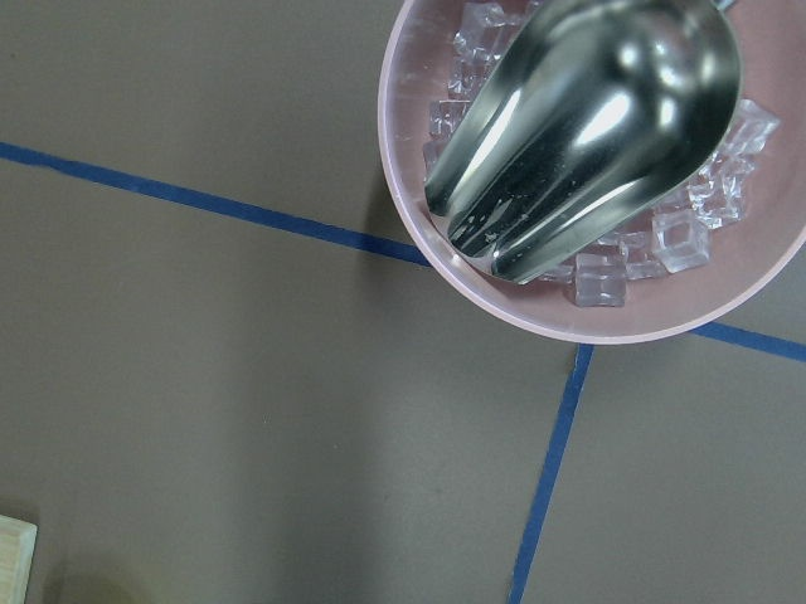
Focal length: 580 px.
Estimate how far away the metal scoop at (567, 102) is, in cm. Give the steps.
Physical size ≈ 9.6 cm
Edge pixels: (519, 35), (643, 208)
Size in pixels = √((643 − 519)² + (208 − 35)²) = 213 px
Depth = focal length × physical size / size in pixels = 580 × 9.6 / 213 = 26.1 cm
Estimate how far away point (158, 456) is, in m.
0.372
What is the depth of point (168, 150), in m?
0.355
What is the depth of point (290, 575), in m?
0.375
